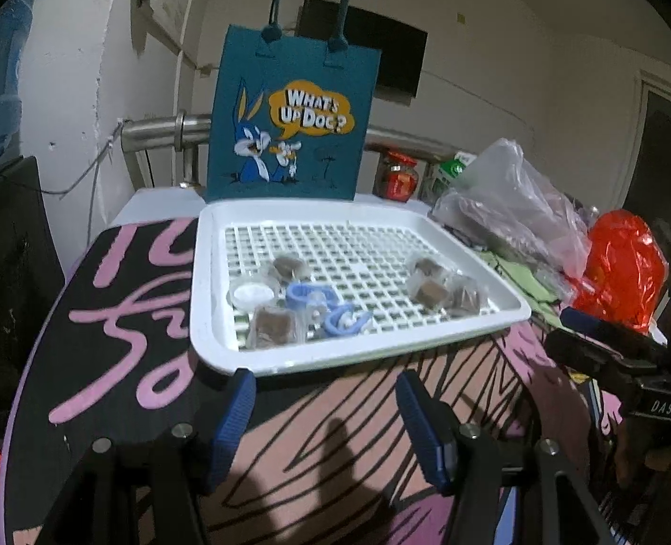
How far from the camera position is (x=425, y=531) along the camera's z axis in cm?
10.5

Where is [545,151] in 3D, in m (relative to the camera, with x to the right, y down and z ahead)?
(1.857, -1.122, 1.927)

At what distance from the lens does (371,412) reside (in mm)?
174

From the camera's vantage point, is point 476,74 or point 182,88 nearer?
point 182,88

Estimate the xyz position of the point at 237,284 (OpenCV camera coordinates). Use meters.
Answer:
(-0.082, 0.009, 0.233)

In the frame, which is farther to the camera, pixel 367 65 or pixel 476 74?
pixel 476 74

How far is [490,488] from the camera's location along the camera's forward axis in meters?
0.047

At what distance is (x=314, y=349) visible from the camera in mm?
164

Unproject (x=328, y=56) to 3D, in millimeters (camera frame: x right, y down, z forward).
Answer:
(-8, -358, 382)

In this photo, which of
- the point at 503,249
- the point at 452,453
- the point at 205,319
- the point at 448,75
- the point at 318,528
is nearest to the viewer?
the point at 452,453

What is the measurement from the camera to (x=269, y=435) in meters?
0.147

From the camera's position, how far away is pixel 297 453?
0.140 metres

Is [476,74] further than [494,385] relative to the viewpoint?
Yes

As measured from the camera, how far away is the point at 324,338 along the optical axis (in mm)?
192

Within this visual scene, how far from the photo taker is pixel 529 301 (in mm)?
341

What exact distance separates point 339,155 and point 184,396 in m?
0.440

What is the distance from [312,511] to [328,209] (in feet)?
1.131

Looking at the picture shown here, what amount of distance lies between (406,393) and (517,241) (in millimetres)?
462

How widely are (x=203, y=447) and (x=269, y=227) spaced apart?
308mm

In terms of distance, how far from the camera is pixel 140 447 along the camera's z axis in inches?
2.33

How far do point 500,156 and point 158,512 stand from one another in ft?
1.847

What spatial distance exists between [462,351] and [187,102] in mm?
1440

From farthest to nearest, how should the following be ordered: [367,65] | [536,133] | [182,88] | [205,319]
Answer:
1. [536,133]
2. [182,88]
3. [367,65]
4. [205,319]
